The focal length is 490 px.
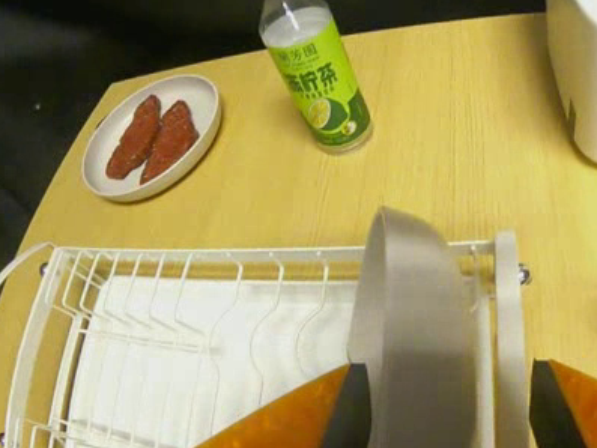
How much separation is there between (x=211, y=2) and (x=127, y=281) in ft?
1.39

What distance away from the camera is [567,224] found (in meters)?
0.33

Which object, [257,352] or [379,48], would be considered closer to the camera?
[257,352]

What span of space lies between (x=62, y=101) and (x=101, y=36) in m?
0.19

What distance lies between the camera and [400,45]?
535 millimetres

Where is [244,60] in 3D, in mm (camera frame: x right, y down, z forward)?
(-84, -247, 637)

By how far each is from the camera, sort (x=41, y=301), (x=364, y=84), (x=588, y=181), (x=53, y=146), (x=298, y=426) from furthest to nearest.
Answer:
(x=53, y=146)
(x=364, y=84)
(x=41, y=301)
(x=588, y=181)
(x=298, y=426)

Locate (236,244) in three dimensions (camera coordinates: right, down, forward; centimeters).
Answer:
(-5.6, 2.1, 43.7)

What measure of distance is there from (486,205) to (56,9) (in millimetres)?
697

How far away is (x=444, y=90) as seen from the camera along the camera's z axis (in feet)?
1.50

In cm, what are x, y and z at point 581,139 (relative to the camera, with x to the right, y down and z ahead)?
(21.8, -7.5, 33.3)

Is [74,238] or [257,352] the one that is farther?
[74,238]

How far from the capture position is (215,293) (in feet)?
1.34

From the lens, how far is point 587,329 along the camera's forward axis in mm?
277

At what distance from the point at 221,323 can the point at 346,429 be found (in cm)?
28.2

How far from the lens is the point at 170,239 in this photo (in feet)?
1.55

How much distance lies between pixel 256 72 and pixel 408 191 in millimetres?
314

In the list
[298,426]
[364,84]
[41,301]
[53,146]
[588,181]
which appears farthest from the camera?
[53,146]

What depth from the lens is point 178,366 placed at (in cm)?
38.0

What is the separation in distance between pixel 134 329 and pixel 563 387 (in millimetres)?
380

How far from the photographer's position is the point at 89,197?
579 millimetres

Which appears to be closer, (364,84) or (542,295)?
(542,295)

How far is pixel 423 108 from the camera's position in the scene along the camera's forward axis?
0.45m
